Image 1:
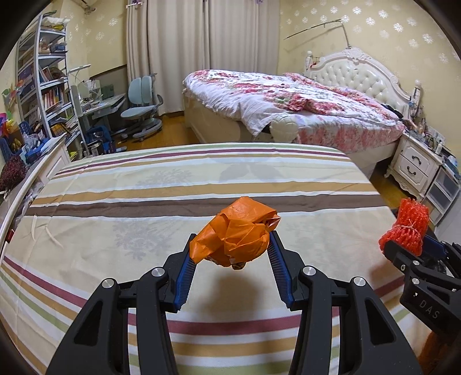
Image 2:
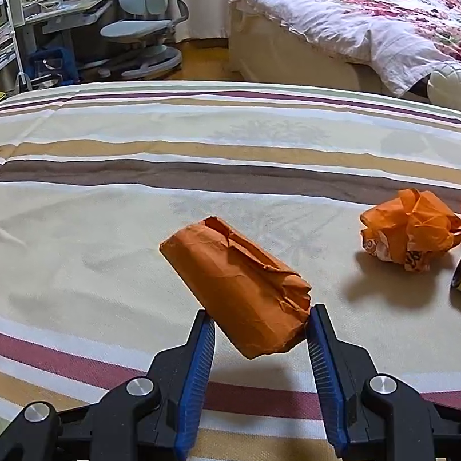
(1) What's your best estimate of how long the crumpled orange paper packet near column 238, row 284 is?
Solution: 5.0 centimeters
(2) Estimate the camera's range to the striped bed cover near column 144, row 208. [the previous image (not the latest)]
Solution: 21.8 centimeters
